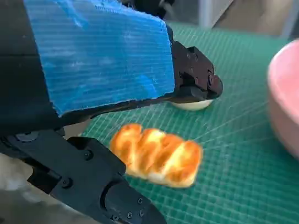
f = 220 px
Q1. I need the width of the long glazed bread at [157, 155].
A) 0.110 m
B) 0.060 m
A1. B

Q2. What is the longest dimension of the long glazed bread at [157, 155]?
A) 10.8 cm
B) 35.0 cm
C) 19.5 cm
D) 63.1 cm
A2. A

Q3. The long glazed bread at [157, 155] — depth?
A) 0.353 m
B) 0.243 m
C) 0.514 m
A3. B

